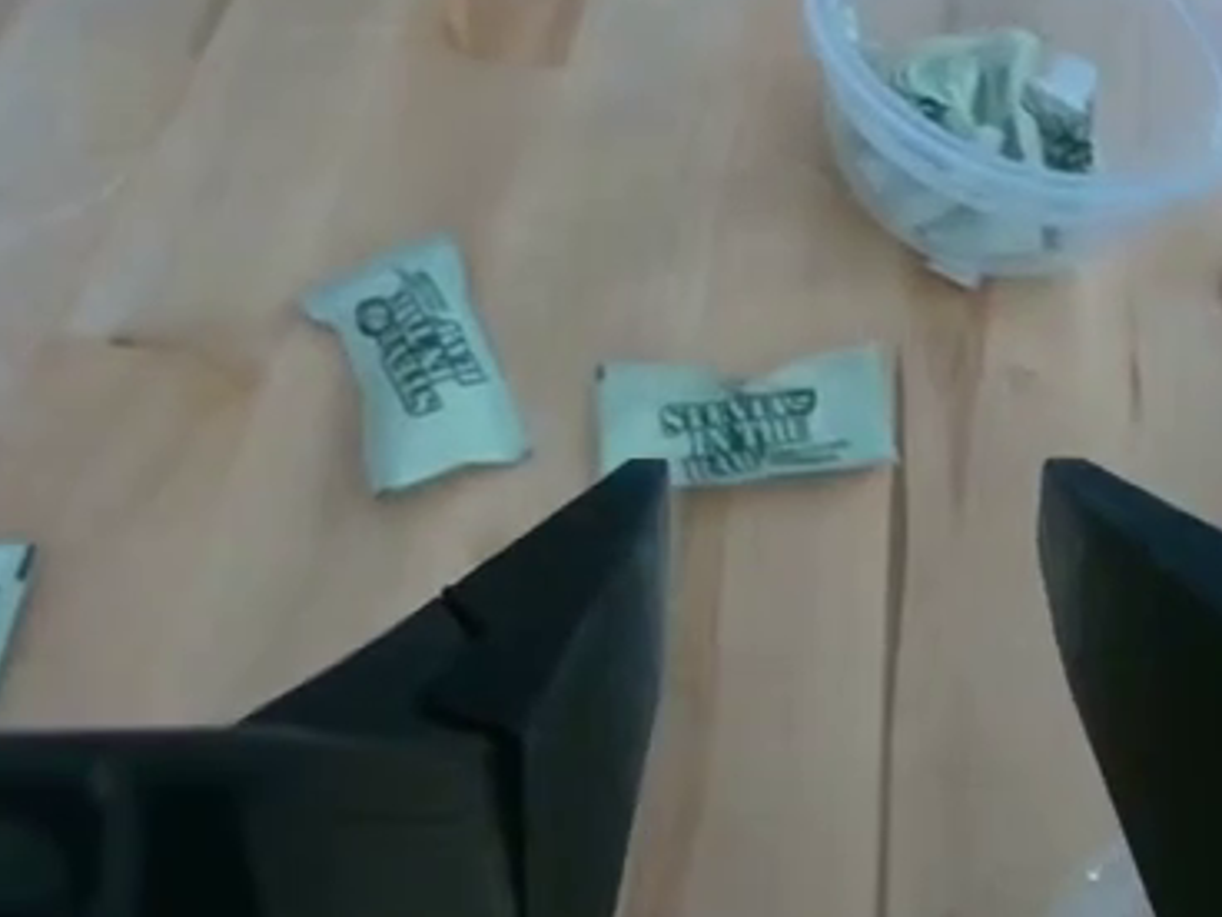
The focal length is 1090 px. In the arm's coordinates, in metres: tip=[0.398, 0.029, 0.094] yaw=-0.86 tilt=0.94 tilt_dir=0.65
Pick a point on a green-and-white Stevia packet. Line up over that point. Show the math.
Green-and-white Stevia packet: pixel (439, 410)
Spot straight below the gripper: (789, 747)
Offset right in the image ≈ -0.070 m
Offset up in the image ≈ 0.059 m
Image right, in the arm's axes = (cos(yaw), sin(yaw)) = (cos(-0.86), sin(-0.86)) = (0.652, -0.758)
Image up, in the arm's axes = (-sin(yaw), cos(yaw)) = (0.758, 0.652)
Move = offset right × image right + offset up × image up = -0.070 × (0.652, -0.758) + 0.059 × (0.758, 0.652) = (-0.001, 0.092) m
Goal = tip + move = (0.398, 0.029) + (-0.001, 0.092) = (0.397, 0.121) m
Distance to move = √((-0.001)² + 0.092²) = 0.092 m
Lined up before the move (within 0.02 m)? 0.092 ≥ 0.02, so no
